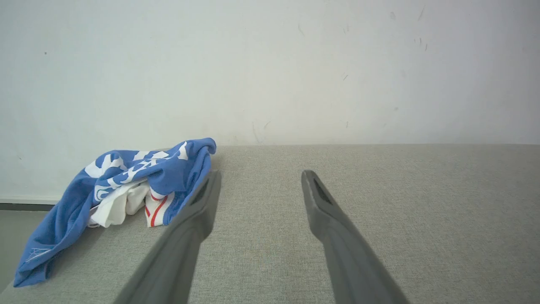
Prompt: Distance of the garment at pixel (127, 181) from the lens, in mm? No need to be exact.
Response: 272

Prompt: From the camera's point of view, is the spot at (283, 213) or the pale wall at pixel (270, 63) farther away?
Response: pale wall at pixel (270, 63)

Prompt: What depth would a depth sensor at the camera report for the spot at (257, 108), in mm? No need to be exact.
Response: 585

Prompt: Looking at this photo, what's the depth of the spot at (316, 269), in mm? No need to be exact.
Response: 222

Prompt: Give me the range from the camera to the spot at (400, 244). (in mm) No need to be exact.
Response: 240

Prompt: Which of the spot at (294, 177) and the spot at (319, 192) is the camera farther from?
Response: spot at (294, 177)

Prompt: Find the distance between the spot at (350, 62) and the camera. (in mm) No need to be exact.
Response: 513

